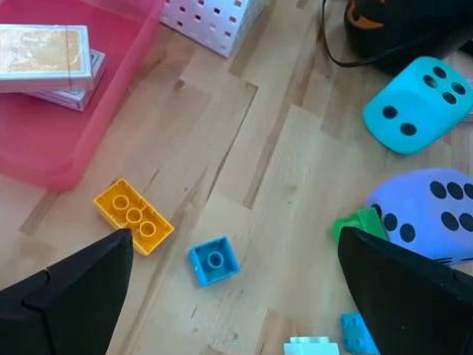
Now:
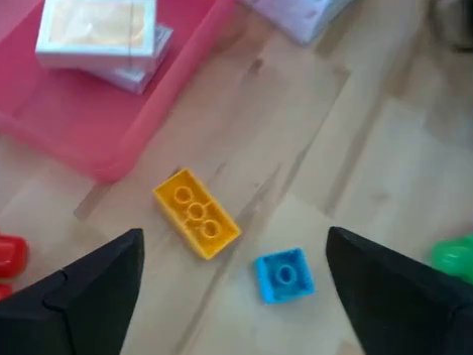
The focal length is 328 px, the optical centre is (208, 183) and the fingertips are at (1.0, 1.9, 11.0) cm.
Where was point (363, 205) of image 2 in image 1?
[277, 196]
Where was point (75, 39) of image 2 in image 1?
[16, 66]
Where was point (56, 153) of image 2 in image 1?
[6, 169]
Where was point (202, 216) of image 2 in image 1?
[139, 219]
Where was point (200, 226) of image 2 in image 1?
[138, 227]
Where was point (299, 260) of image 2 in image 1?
[225, 247]
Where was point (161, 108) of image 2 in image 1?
[101, 123]
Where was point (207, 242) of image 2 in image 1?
[145, 240]
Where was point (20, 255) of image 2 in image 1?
out of view
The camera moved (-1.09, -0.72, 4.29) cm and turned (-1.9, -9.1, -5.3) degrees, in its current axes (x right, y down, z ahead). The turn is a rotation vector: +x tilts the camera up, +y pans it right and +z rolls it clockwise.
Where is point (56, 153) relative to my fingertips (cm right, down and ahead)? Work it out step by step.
Match in image 1: (6, 169)
Lens distortion: too large to triangulate
Depth ≈ 23.4 cm
Right of the camera = (x - centre x) · depth / focal length = (56 - 208) · 23.4 / 328 = -10.8 cm
Down from the camera = (y - centre y) · depth / focal length = (153 - 183) · 23.4 / 328 = -2.1 cm
From the fingertips = (right, down, depth) - fingertips = (-10.8, -2.1, 23.4) - (1.0, 1.9, 11.0) = (-11.8, -4.0, 12.4) cm
Between the fingers? no
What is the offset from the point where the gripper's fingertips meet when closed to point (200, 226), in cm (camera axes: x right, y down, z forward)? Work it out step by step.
Match in image 1: (138, 227)
Lens distortion: small
Corrected for the turn = (138, 227) rotated by (1.9, 9.1, 5.3) degrees = (188, 211)
Shift in y = 211 - 226 = -15 px
Pixels from centre = 211 - 183 = 28 px
Depth = (focal length · move down - pixels from centre · move ahead) / shift = (328 · (-0.72) - 28 · 4.29) / (-15) = (-236.16 - 120.12) / (-15) = -356.28 / (-15) = 23.8 cm
Right of the camera = (x - centre x) · depth / focal length = (200 - 208) · 23.8 / 328 = -0.6 cm
Down from the camera = (y - centre y) · depth / focal length = (226 - 183) · 23.8 / 328 = 3.1 cm
From the fingertips = (right, down, depth) - fingertips = (-0.6, 3.1, 23.8) - (1.0, 1.9, 11.0) = (-1.6, 1.2, 12.8) cm
Between the fingers? no
